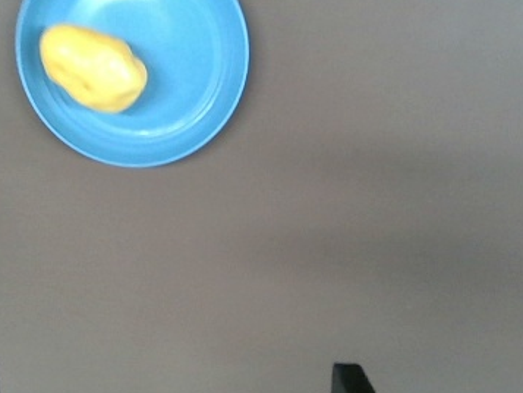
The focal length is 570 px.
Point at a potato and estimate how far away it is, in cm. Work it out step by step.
Pixel: (91, 69)
Edge pixels: (40, 51), (144, 87)
Size in the image = √((144 − 40)² + (87 − 51)²) = 110 px
Actual size ≈ 8.8 cm
Distance from the camera = focal length × actual size / size in the image = 570 × 8.8 / 110 = 45.6 cm
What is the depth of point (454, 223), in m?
0.553
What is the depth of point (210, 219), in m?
0.550
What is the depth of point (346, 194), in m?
0.544
